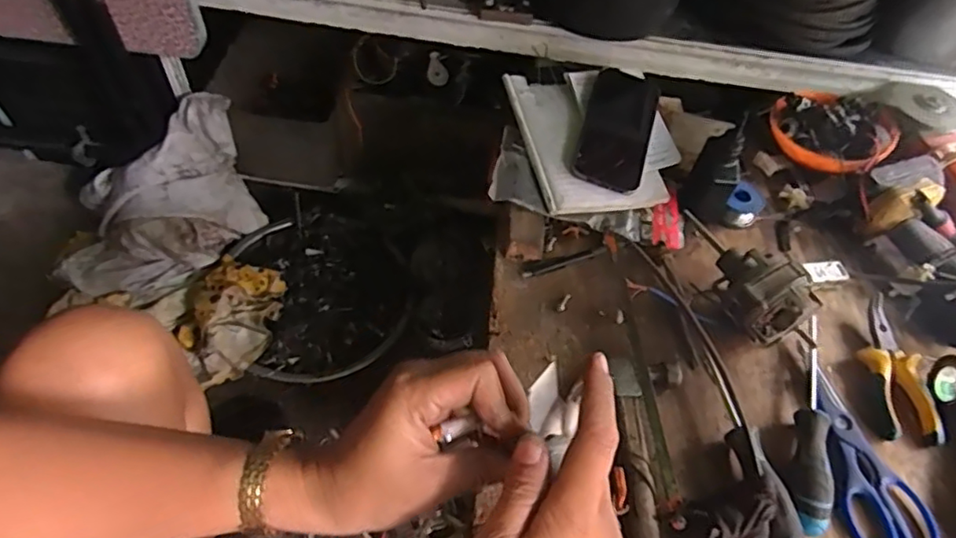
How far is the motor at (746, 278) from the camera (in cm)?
63.4
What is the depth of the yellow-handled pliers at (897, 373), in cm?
61.1
